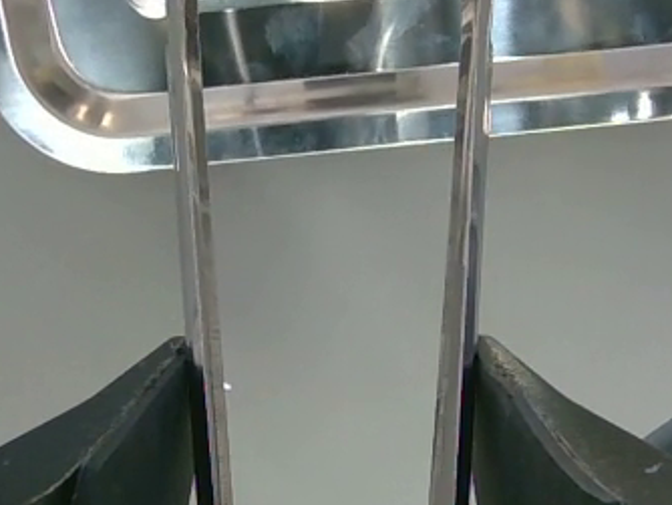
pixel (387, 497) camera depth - 28.3 cm.
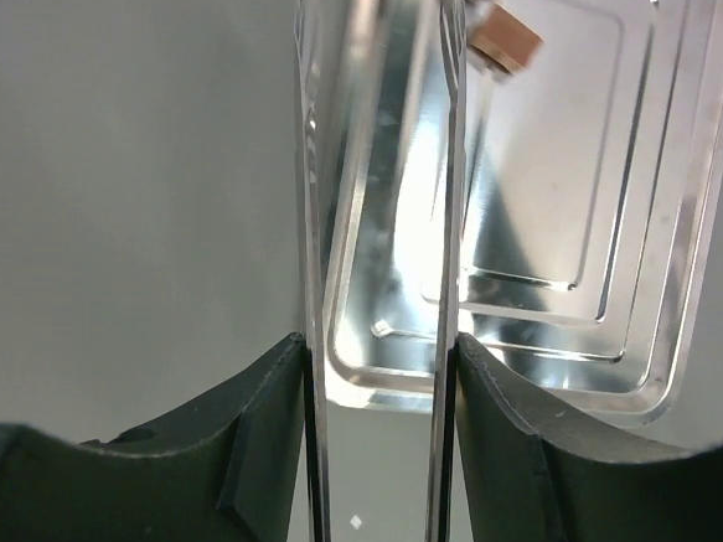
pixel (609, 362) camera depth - 32.0 cm.
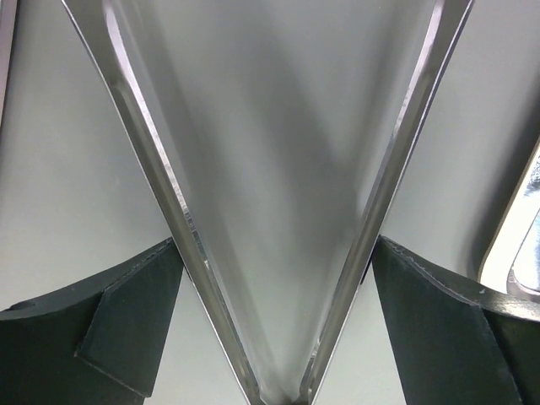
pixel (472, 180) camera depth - 14.0 cm.
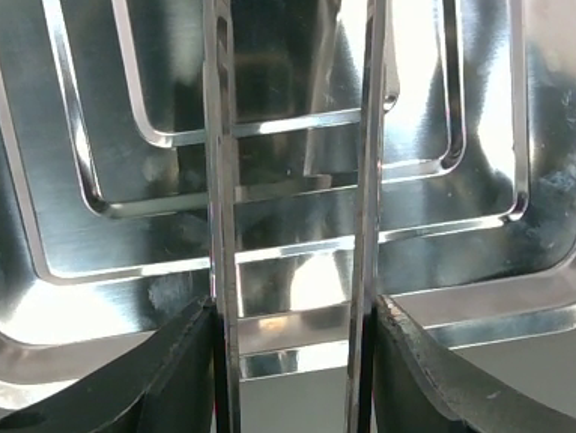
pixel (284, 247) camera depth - 20.9 cm.
